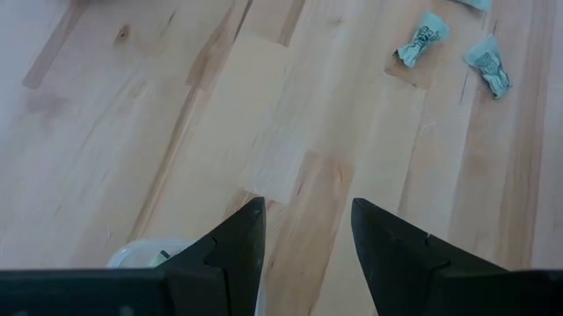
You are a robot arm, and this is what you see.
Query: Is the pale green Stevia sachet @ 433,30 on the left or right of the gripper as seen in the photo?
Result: Right
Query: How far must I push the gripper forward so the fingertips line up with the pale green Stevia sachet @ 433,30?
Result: About 18.4 centimetres
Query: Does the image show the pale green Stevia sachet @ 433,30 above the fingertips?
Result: Yes
